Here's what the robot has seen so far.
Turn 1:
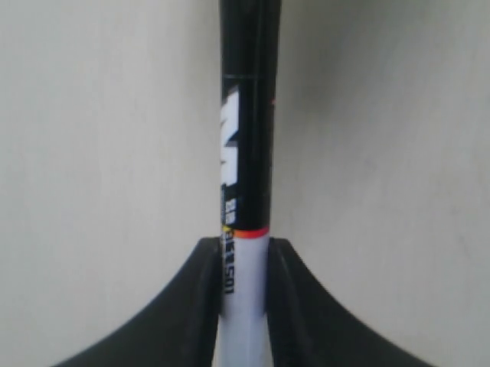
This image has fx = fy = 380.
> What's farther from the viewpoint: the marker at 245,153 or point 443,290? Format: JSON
{"result": "point 443,290"}
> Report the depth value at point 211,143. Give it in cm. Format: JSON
{"result_cm": 14.0}
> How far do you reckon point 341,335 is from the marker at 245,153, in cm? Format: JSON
{"result_cm": 4.2}
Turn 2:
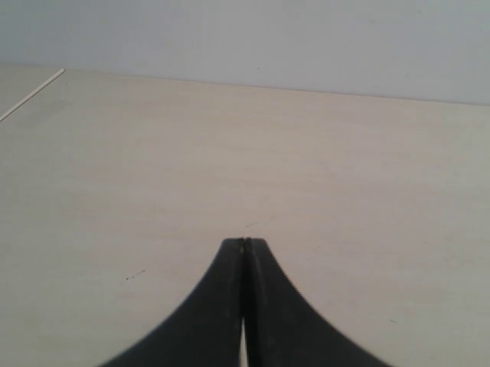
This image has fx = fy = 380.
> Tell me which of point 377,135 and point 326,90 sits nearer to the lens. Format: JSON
{"result": "point 377,135"}
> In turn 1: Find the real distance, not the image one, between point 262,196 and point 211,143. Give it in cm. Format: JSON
{"result_cm": 5.3}
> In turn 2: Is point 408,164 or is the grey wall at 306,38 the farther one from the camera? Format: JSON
{"result": "grey wall at 306,38"}
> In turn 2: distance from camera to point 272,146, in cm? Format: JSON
{"result_cm": 50.0}
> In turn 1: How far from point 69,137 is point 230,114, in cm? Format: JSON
{"result_cm": 11.1}
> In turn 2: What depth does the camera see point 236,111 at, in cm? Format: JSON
{"result_cm": 58.1}
